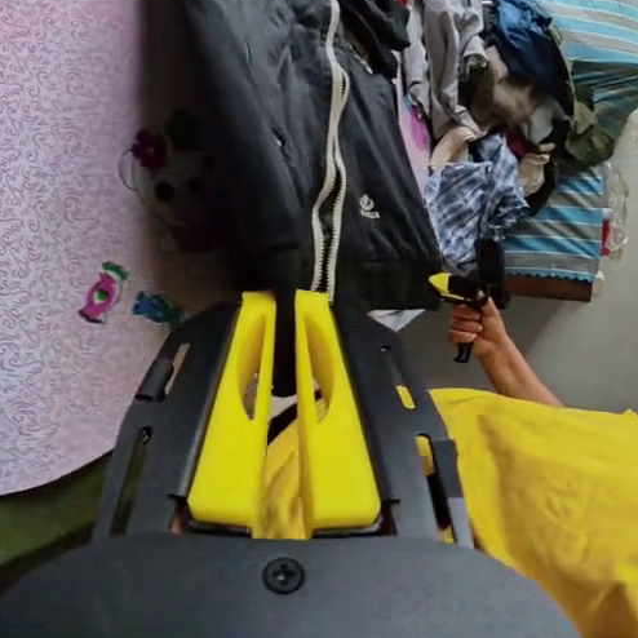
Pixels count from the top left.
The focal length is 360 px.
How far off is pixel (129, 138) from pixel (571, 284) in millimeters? I'd say 2121 millimeters.
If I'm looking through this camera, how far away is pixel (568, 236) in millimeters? Around 1683 millimeters.
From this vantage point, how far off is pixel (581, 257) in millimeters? That's 1671 millimeters.
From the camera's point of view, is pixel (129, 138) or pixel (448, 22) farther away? Pixel (448, 22) is deeper.
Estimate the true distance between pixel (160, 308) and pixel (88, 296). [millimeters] Roughly 68 millimeters in a straight line.
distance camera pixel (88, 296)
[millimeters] Depth: 226 millimeters.
